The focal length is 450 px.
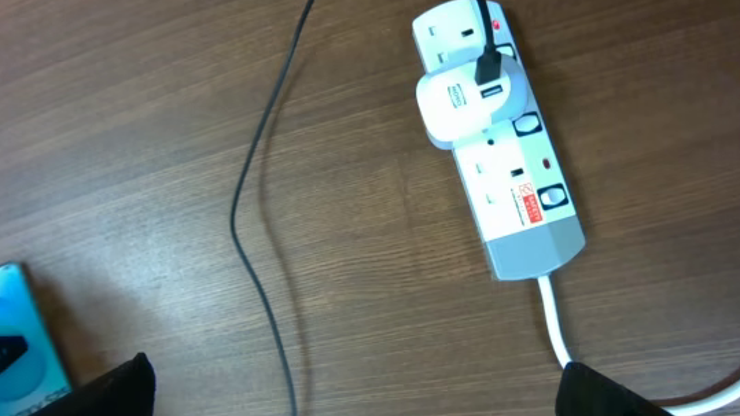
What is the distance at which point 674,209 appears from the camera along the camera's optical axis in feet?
1.04

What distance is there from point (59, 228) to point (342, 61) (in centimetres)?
30.0

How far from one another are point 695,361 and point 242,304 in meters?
0.33

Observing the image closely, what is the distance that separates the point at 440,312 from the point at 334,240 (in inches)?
3.88

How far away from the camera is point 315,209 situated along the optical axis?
14.16 inches

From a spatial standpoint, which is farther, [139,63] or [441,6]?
[139,63]

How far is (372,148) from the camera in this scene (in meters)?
0.36

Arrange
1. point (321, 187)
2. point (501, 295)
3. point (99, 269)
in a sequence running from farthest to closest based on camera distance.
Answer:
point (99, 269) > point (321, 187) > point (501, 295)

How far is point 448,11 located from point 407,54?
0.147 ft

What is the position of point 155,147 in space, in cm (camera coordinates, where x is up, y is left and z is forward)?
(5.4, 19.0, 38.9)

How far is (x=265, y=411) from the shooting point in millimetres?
350

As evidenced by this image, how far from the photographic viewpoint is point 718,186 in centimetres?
31.3

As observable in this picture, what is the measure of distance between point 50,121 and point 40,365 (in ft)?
0.73

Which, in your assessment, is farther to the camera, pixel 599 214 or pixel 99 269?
pixel 99 269

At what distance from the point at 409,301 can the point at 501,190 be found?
0.352ft

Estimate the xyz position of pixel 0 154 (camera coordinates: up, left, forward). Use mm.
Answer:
(52, 358, 418)

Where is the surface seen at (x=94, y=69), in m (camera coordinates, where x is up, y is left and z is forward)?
(0.130, 0.258, 0.408)

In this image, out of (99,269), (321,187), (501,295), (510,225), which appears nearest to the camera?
(510,225)

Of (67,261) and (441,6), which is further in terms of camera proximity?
(67,261)

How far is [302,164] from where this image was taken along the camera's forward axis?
1.198 ft

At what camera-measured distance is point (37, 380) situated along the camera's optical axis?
14.45 inches

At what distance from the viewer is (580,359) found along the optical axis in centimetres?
31.7

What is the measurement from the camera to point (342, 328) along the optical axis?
0.35 meters
